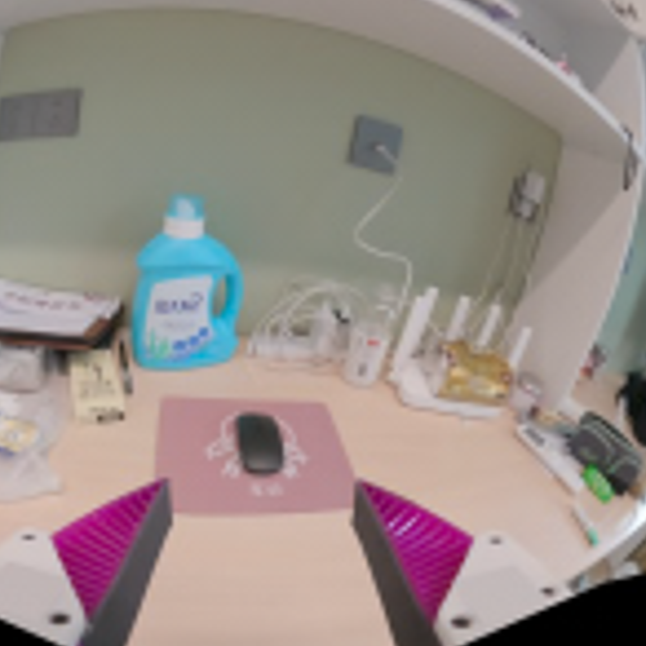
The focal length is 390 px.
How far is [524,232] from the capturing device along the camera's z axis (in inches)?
31.01

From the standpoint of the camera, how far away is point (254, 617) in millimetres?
288

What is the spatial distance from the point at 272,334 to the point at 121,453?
0.386 metres

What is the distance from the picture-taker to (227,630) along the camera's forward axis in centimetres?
26.7

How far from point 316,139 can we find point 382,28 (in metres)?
0.234

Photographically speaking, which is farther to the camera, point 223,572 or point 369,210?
point 369,210

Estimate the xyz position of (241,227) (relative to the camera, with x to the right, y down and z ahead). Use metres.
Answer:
(-0.138, -0.167, 0.651)

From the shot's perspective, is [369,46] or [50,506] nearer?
[50,506]

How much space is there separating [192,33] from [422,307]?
1.979ft

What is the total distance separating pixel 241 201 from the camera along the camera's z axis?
2.063 ft

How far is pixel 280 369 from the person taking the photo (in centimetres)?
68.3

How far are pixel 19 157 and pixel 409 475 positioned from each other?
2.725 ft

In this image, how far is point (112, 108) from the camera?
493 mm

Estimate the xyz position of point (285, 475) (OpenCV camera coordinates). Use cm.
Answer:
(-4.4, 19.4, 46.7)

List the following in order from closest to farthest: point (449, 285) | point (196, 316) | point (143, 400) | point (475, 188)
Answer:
point (143, 400) < point (196, 316) < point (475, 188) < point (449, 285)

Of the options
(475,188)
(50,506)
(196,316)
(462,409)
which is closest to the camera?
(50,506)

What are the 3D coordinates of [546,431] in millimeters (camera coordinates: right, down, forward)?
(478, 213, 686)

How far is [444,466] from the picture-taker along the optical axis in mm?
551

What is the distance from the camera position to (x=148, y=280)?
52.4 cm

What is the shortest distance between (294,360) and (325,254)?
20.4cm

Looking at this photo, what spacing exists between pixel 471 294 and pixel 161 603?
0.811 metres

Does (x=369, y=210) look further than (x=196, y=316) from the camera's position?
Yes

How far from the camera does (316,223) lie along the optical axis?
680 millimetres
